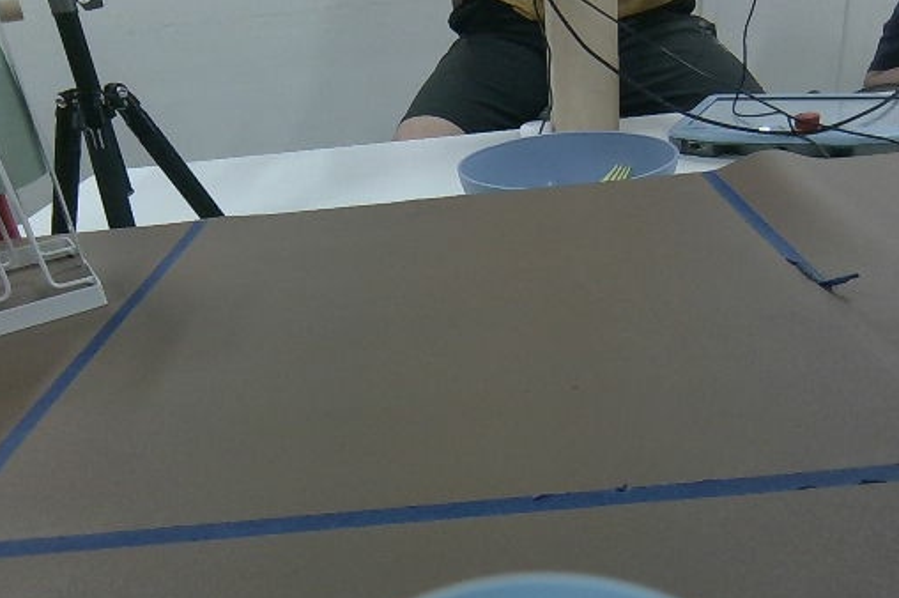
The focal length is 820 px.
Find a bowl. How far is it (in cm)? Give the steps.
Position in the image: (553, 158)
Edge pixels: (458, 168), (675, 148)
Span in pixels = sqrt((675 - 458)**2 + (168 - 148)**2) = 218 px
Physical span ~ 19.7 cm
Distance = focal length * physical span / span in pixels = 820 * 19.7 / 218 = 74.1 cm
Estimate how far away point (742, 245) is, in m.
0.505
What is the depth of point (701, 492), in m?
0.302
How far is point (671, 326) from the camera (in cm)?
42.0
